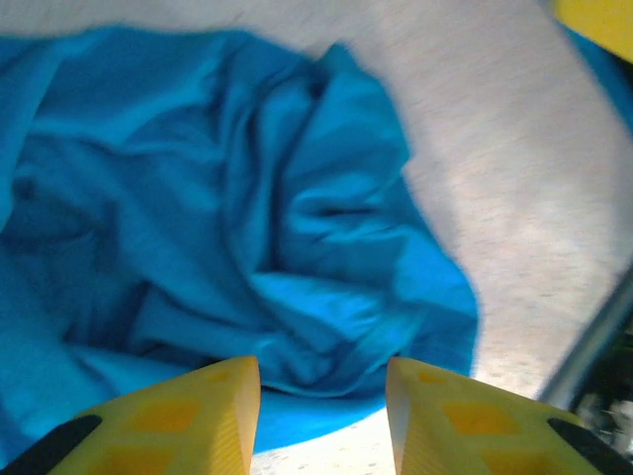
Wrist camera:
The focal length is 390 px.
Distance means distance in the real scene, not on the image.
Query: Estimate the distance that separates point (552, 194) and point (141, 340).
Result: Around 0.415 metres
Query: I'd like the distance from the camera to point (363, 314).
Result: Around 0.241 metres
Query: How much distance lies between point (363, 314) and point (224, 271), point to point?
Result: Around 0.090 metres
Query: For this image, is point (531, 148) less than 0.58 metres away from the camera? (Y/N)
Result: Y
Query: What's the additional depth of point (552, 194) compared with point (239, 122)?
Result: Around 0.155 metres
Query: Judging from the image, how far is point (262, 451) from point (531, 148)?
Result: Around 0.393 metres
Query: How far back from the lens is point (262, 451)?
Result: Around 0.234 metres
